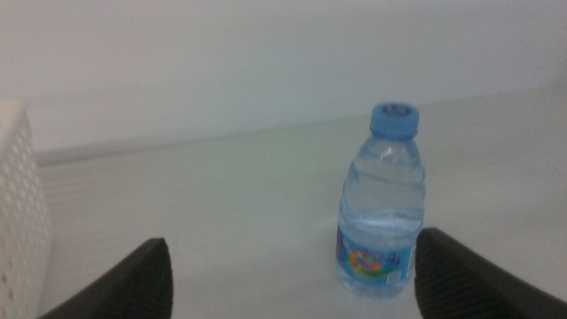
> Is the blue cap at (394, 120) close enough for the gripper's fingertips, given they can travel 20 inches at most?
yes
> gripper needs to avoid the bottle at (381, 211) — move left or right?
left
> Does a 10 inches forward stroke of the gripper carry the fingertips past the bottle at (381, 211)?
yes
